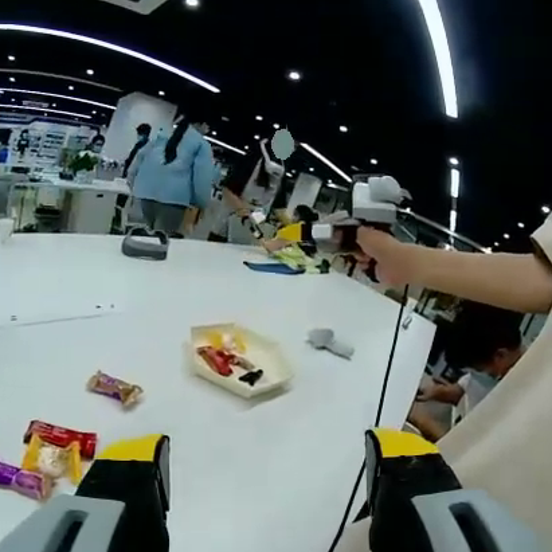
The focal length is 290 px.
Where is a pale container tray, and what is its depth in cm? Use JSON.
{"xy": [263, 353], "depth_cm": 59.8}
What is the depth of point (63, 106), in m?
3.636
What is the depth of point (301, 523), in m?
0.262
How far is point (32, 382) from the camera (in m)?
0.295
